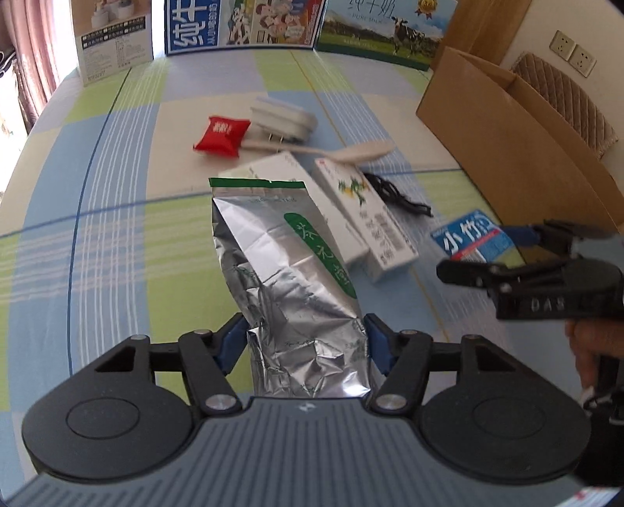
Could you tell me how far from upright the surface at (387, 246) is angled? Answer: 87°
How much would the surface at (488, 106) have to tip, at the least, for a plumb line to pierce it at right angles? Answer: 88°
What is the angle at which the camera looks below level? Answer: 58°
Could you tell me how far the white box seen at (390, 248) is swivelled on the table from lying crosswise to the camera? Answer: 66°
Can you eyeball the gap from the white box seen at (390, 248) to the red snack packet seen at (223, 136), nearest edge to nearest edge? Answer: 76 mm
